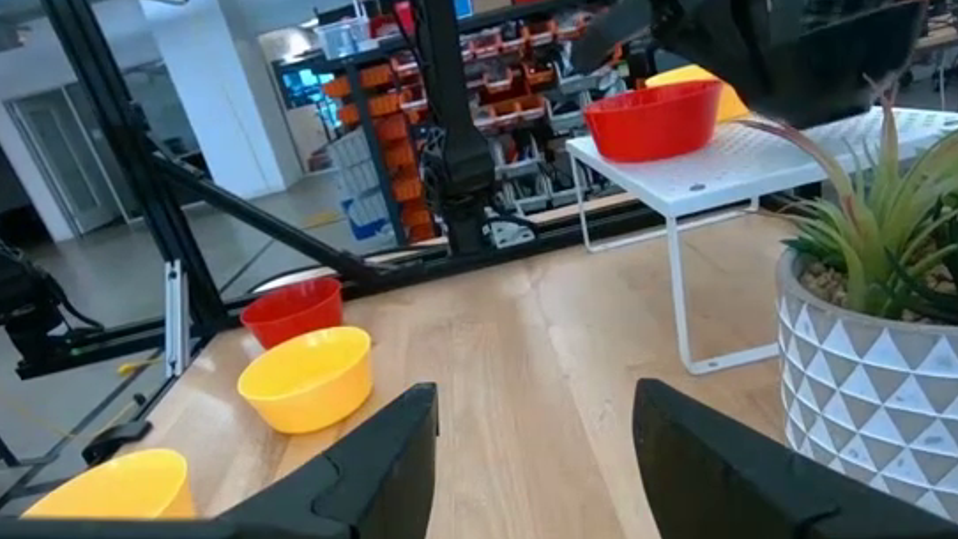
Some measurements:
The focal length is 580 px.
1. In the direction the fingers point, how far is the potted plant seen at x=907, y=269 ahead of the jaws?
~0.115 metres.
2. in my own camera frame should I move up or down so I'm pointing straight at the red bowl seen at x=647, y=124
Up.
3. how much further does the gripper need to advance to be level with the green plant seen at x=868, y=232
~0.121 metres.
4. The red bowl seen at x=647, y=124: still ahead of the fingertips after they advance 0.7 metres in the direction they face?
No.
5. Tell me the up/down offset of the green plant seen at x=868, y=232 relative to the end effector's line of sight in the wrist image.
Up: 0.005 metres.
